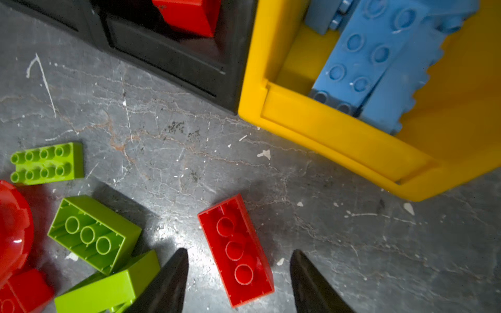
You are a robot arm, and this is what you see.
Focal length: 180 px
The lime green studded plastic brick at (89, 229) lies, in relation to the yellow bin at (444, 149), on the left side of it in the image.
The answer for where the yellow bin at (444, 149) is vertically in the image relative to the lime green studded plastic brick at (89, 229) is up.
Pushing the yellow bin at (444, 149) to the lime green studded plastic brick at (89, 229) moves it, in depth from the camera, farther
